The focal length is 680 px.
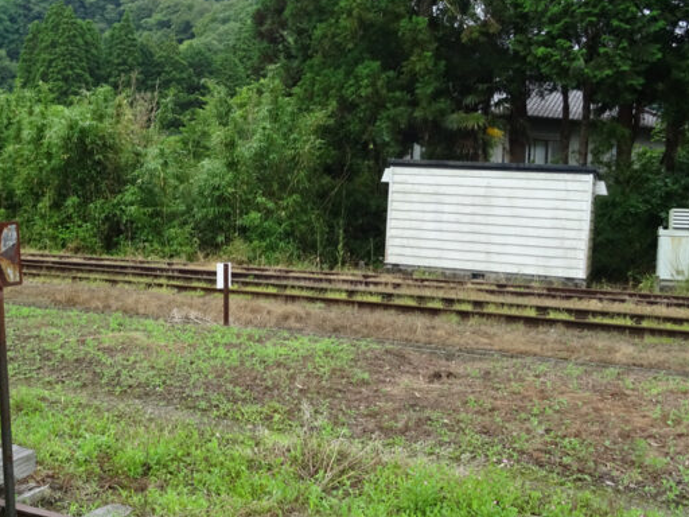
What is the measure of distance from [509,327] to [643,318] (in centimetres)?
206

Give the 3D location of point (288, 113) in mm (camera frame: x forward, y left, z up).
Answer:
(16316, 1361, 3473)

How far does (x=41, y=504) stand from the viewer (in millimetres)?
3655

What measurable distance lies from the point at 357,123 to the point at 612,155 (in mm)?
7250

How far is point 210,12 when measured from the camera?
52613 millimetres

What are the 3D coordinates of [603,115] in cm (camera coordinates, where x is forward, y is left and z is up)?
(1962, -706, 395)

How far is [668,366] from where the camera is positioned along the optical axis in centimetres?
746

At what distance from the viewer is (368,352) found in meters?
7.44

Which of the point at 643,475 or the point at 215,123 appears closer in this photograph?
the point at 643,475

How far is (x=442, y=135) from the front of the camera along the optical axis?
17859 millimetres

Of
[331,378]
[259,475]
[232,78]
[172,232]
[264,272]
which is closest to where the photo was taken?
[259,475]

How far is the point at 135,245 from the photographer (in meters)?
15.7

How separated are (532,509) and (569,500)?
27cm

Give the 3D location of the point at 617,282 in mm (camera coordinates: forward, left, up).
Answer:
(16537, -6242, -540)

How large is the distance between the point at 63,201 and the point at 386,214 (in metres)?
7.91

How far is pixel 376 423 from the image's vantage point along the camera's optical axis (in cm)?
526

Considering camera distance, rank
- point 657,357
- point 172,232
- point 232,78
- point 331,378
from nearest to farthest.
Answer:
point 331,378 < point 657,357 < point 172,232 < point 232,78

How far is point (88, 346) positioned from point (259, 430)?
3.15 meters

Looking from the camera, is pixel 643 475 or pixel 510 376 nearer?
pixel 643 475

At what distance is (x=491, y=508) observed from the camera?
3.78 metres

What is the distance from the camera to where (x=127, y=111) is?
16480 mm

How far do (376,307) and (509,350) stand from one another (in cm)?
252

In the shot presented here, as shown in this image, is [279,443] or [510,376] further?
[510,376]
